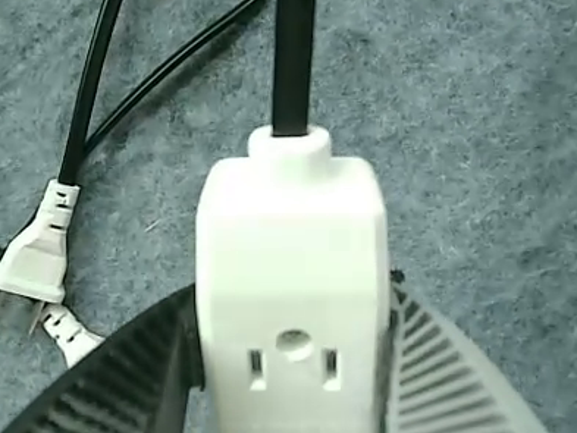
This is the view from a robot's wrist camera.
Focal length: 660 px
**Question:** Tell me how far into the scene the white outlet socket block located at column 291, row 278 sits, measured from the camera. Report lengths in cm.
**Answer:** Estimated at 10.9 centimetres.

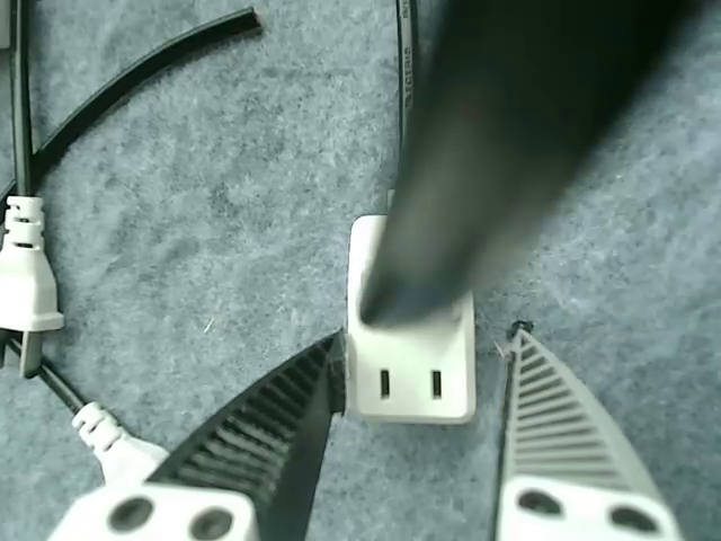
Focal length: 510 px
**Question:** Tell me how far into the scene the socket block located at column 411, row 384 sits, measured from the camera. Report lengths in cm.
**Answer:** Estimated at 12.0 centimetres.

